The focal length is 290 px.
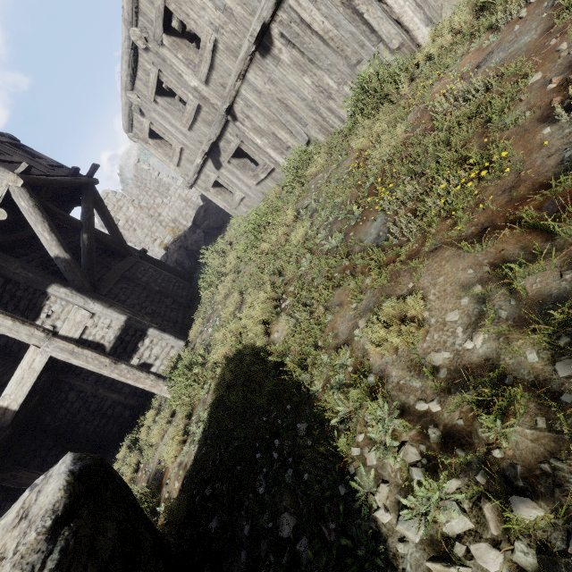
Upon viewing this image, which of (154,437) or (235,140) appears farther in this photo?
(235,140)

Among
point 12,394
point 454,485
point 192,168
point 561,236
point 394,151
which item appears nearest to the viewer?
point 454,485

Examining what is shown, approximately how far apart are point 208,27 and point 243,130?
242 cm

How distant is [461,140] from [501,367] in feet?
8.33

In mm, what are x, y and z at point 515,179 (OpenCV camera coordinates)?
(1822, -849, 2273)

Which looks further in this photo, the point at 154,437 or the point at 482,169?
the point at 154,437

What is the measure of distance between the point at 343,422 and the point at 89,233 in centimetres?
1060

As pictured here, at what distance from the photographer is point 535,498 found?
1.31 metres

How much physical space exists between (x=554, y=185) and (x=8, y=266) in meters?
10.8

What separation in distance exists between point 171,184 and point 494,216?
88.5 ft

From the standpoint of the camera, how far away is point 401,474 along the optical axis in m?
1.76

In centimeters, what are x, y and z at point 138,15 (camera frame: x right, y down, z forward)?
(-350, -643, 680)

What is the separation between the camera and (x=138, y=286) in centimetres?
1080

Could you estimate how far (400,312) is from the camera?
8.30ft

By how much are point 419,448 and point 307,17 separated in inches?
278

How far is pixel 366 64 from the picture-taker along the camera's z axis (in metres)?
5.53

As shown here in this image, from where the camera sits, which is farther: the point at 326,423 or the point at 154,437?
the point at 154,437

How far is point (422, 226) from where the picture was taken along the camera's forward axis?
9.25 ft

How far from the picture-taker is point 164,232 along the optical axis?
23.3m

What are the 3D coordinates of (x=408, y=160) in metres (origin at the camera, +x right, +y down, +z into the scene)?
(1.61, -1.64, 3.74)

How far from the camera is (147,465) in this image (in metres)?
6.16

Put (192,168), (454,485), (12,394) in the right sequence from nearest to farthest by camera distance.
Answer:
(454,485), (12,394), (192,168)

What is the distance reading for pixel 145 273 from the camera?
1221 cm
